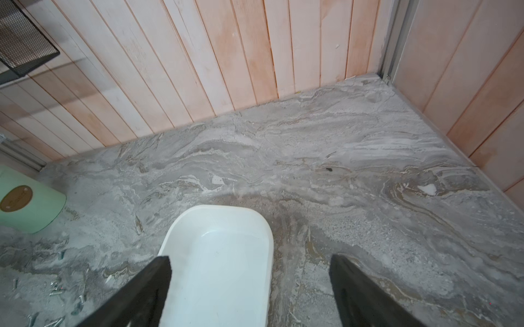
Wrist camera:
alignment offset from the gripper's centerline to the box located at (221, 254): 5.2 centimetres left, then 18.0 centimetres down
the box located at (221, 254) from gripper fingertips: 23.7 centimetres
